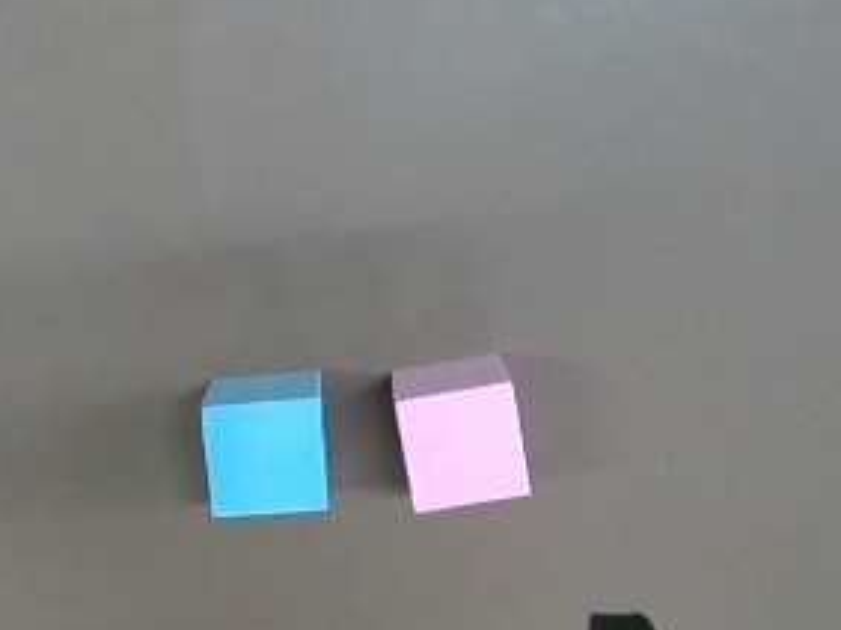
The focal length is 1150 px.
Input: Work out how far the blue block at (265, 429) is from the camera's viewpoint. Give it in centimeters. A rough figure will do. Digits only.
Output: 59
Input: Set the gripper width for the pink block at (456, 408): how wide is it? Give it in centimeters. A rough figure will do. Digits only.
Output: 6
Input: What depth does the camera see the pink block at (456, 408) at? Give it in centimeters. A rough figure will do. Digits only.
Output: 58
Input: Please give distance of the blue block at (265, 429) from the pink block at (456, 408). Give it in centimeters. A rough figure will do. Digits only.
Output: 10
